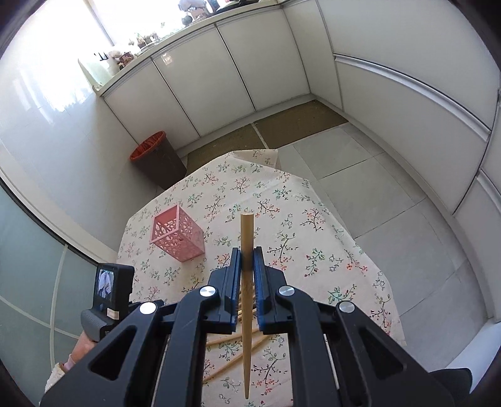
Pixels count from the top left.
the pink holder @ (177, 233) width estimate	12.6 cm
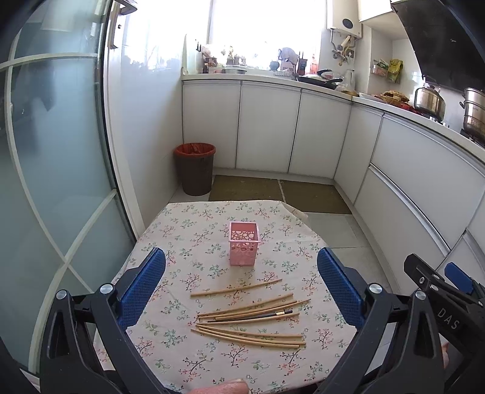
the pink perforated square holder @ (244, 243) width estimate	7.1 cm
